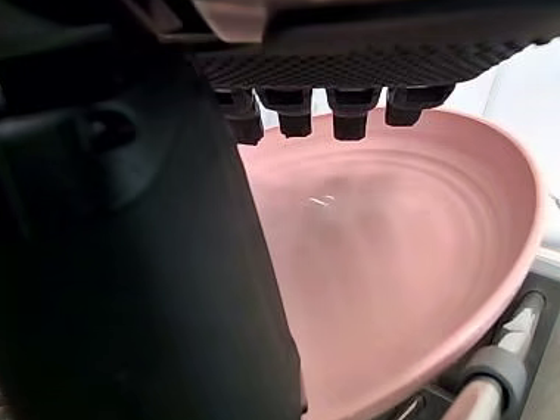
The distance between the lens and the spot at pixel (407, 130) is 204mm.
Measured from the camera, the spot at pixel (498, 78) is 319mm away.
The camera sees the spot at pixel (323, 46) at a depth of 61mm.
